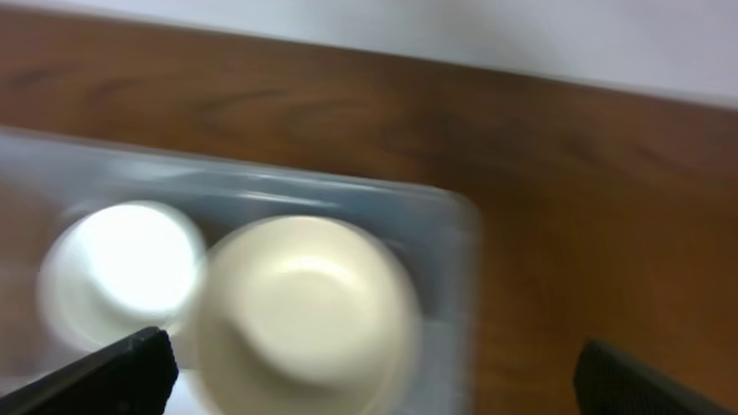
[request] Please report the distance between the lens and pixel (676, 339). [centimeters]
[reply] It's roughly 42.1 cm from the lens.
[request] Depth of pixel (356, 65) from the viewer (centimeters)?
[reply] That's 48.9 cm.
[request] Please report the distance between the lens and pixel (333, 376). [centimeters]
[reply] About 35.8 cm.
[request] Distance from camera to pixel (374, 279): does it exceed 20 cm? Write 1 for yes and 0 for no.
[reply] 1
